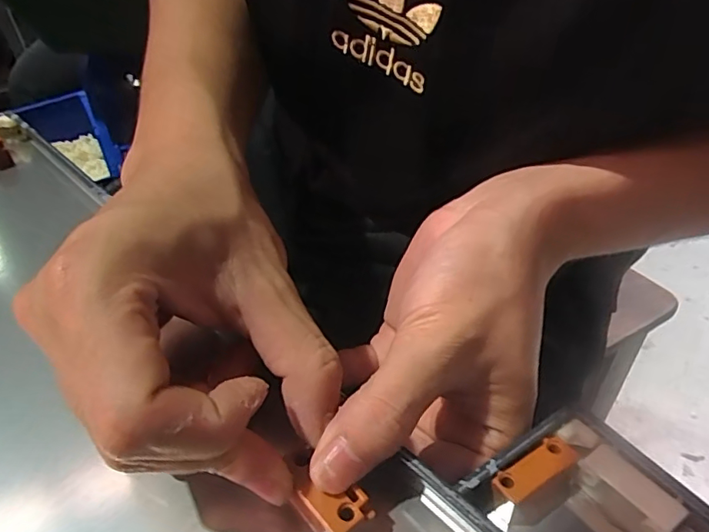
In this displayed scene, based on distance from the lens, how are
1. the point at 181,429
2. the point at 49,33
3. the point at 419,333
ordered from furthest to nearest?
the point at 49,33 > the point at 419,333 > the point at 181,429

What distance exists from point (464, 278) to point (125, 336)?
0.111 meters

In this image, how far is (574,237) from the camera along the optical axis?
0.208 m

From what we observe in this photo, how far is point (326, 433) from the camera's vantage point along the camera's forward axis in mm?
157

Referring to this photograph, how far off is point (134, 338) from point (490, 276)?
11.8 cm

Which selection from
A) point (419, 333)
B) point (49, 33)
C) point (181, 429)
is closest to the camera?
point (181, 429)

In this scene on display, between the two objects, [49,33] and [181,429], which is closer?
[181,429]

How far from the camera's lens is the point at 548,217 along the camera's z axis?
0.201 meters

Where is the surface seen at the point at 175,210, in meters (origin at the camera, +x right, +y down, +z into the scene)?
(-0.056, -0.017, 0.160)

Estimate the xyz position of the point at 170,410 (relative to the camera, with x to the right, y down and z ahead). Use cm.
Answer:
(-4.5, 3.5, 12.3)

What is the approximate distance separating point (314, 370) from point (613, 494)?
4.46 inches

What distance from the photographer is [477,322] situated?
0.175 metres

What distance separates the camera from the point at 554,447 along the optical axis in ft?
0.597

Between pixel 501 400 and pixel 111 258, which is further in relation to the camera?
pixel 501 400

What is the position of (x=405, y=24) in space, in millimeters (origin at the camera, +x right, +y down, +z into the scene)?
(22, -104, 228)

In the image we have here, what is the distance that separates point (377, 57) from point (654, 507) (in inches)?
8.41

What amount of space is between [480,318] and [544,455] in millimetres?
54

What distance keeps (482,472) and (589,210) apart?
0.113 m

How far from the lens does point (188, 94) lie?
231 millimetres

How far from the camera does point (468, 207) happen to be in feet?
0.706

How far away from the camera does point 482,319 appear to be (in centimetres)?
17.6

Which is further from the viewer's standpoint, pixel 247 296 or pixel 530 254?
pixel 530 254

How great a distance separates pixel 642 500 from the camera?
0.168m
